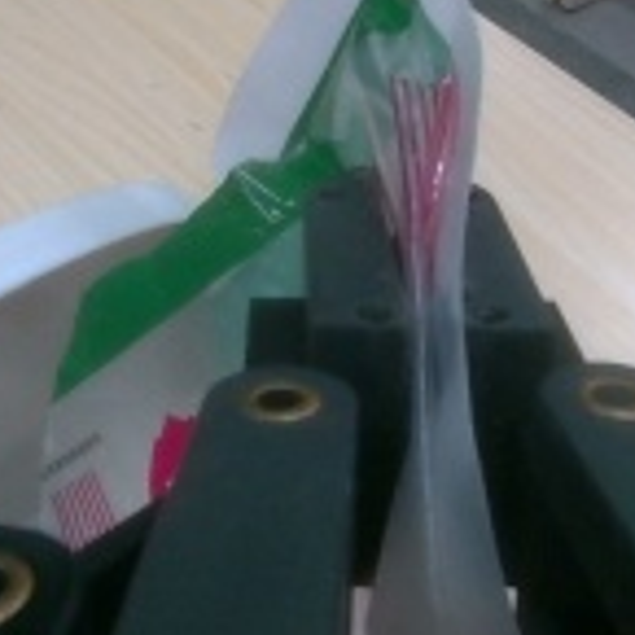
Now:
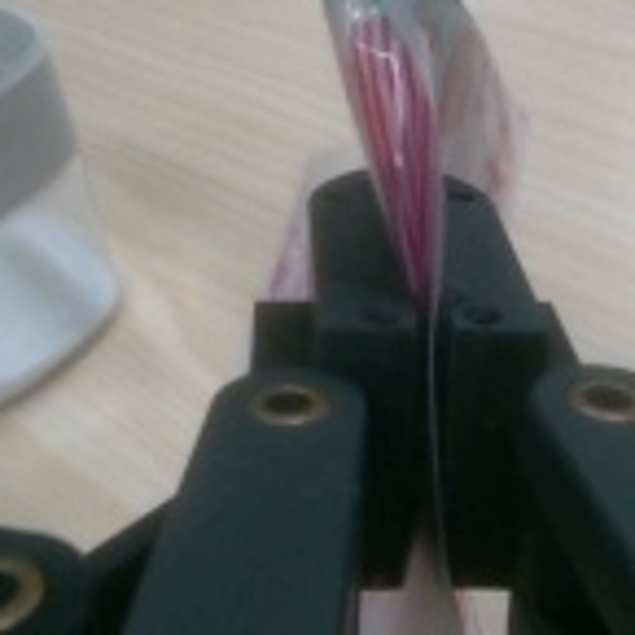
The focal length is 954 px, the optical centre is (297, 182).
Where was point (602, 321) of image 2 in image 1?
out of view
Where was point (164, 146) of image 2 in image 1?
hidden
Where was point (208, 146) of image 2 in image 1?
hidden
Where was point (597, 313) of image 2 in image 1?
out of view
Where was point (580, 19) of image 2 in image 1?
out of view
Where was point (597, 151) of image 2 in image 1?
out of view
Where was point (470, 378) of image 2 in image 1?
on the gripper
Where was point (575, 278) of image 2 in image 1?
out of view
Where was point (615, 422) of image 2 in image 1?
on the gripper
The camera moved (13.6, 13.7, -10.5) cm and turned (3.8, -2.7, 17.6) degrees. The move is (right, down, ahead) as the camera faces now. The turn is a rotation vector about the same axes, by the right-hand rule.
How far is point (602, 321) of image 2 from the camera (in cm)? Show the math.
In image 1: out of view, so can't triangulate
Depth by eye ≈ 30.1 cm
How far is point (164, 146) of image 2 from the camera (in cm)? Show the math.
In image 1: hidden, so can't triangulate
Depth by eye ≈ 39.4 cm
